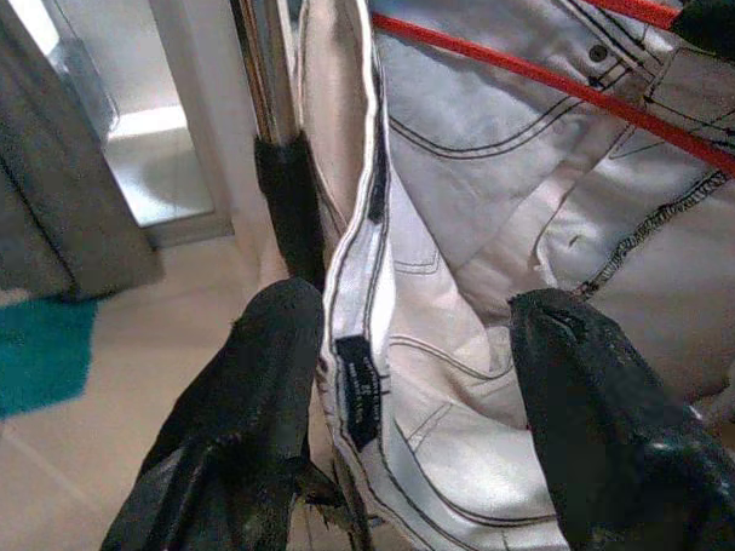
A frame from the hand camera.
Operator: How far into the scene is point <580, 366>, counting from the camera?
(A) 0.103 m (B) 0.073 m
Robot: (B) 0.073 m
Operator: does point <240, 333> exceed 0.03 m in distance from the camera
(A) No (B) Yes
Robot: (B) Yes
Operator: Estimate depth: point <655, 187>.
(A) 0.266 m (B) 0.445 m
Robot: (A) 0.266 m
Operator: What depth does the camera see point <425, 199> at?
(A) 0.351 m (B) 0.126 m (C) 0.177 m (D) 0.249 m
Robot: (A) 0.351 m
